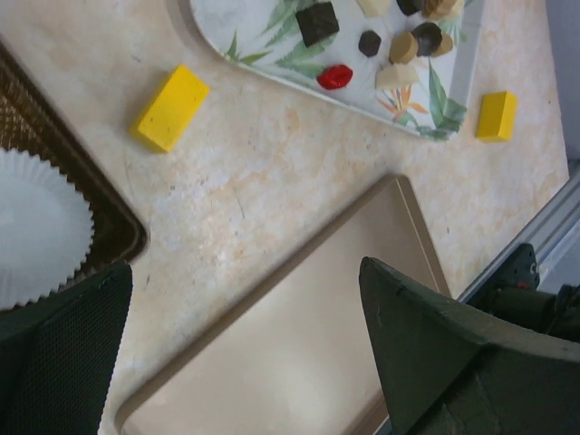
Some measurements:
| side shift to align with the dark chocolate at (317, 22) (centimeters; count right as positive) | 5 |
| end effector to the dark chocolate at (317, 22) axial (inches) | 9 |
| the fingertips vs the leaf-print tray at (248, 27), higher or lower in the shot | lower |
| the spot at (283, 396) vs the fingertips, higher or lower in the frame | lower |
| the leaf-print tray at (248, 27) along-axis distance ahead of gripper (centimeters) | 21 |
